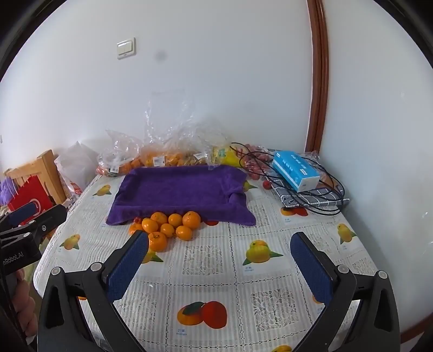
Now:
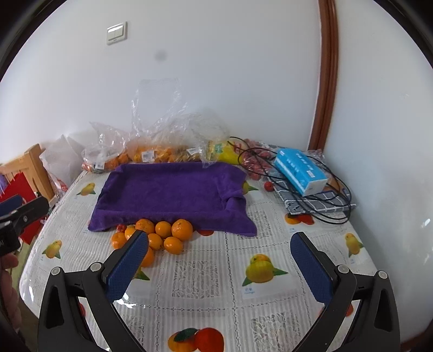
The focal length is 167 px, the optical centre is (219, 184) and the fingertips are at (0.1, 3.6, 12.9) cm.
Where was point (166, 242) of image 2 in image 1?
[178, 230]
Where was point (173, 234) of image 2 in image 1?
[184, 223]
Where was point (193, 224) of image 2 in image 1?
[200, 215]
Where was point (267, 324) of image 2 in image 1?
[265, 299]
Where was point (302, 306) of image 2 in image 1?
[296, 284]
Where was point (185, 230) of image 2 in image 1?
[194, 220]
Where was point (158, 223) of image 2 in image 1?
[171, 215]
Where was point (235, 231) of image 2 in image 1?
[236, 222]
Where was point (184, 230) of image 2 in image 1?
[194, 220]
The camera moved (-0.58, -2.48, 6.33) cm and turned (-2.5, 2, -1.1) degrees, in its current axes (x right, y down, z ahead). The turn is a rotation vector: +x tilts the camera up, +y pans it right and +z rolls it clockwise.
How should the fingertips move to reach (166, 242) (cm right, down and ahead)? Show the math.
Same point in image 1: (178, 230)
Lens distortion: too large to triangulate
Estimated depth ≈ 28.3 cm
Right of the camera ≈ -9.6 cm
Down from the camera ≈ 10.6 cm
From the fingertips = (right, down, depth) − fingertips = (-9.6, 10.6, 28.3) − (0.1, 3.6, 12.9) = (-9.7, 7.0, 15.4) cm
Between the fingers? no
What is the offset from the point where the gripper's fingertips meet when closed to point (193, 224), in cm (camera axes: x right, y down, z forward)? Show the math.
Same point in image 1: (200, 215)
Lens distortion: small
Without the rotation = (200, 215) rotated by (2.5, -2, 1.1) degrees = (194, 207)
Disparity in y = 207 − 224 = -17 px
Pixels from centre = 207 − 184 = 23 px
Depth = (focal length × move down − pixels from centre × move ahead) ÷ disparity = (167 × (-2.48) − 23 × 6.33) ÷ (-17) = (-414.16 − 145.59) ÷ (-17) = -559.75 ÷ (-17) = 32.9 cm
Right of the camera ≈ -5.3 cm
Down from the camera ≈ 8.1 cm
From the fingertips = (right, down, depth) − fingertips = (-5.3, 8.1, 32.9) − (0.1, 3.6, 12.9) = (-5.4, 4.5, 20.0) cm
Between the fingers? no
